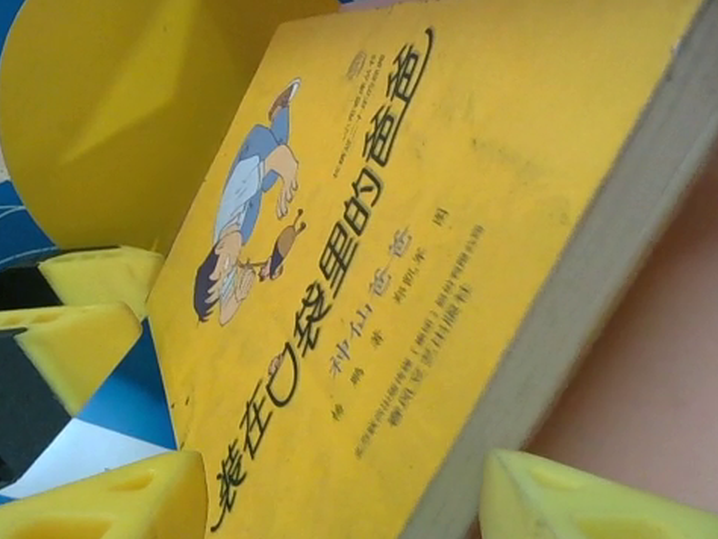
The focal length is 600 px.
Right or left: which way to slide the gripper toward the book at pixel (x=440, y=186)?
right
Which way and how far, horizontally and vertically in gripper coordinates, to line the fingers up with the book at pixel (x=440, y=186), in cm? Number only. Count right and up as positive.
1.9, 3.3
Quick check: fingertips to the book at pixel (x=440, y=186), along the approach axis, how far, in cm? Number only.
4.6
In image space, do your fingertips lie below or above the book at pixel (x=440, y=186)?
below
